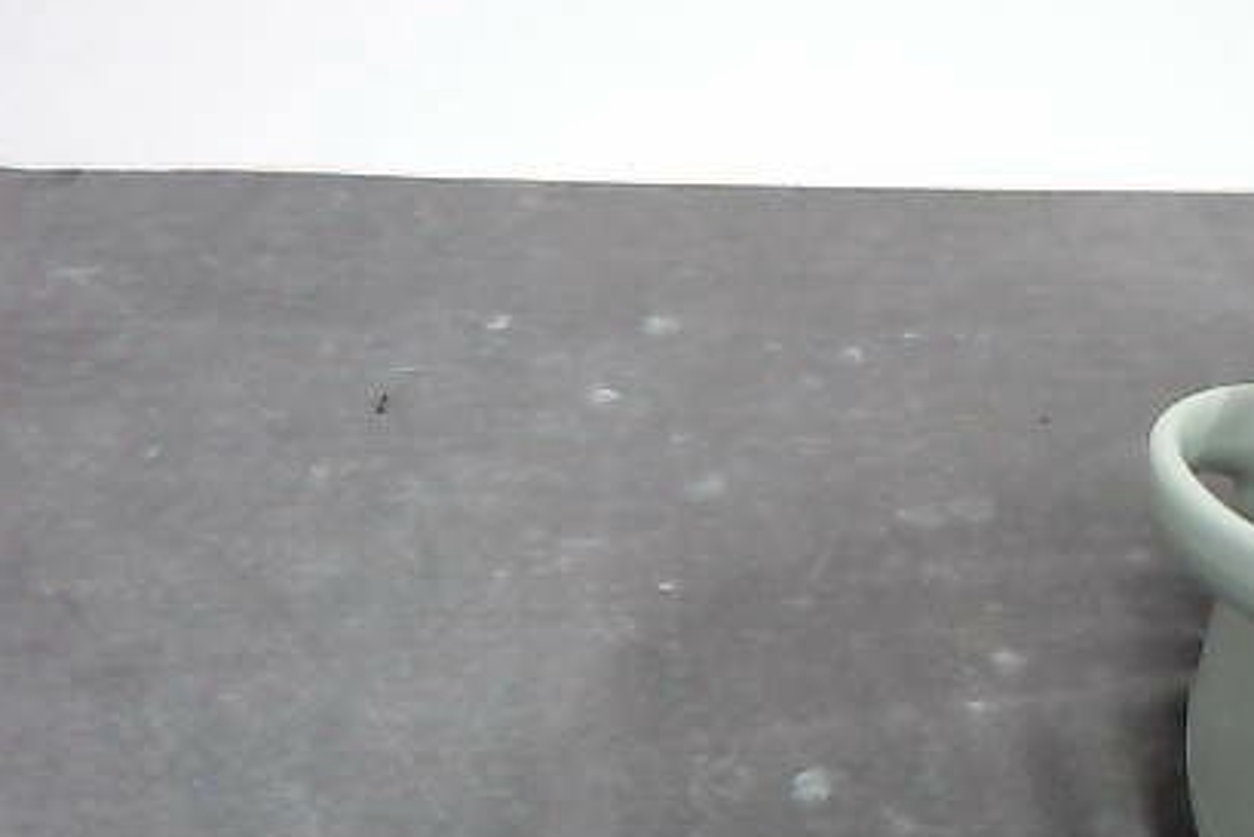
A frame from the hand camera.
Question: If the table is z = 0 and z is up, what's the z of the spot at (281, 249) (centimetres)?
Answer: Approx. 0.0 cm.

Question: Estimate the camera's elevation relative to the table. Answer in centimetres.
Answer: Approx. 21.5 cm.

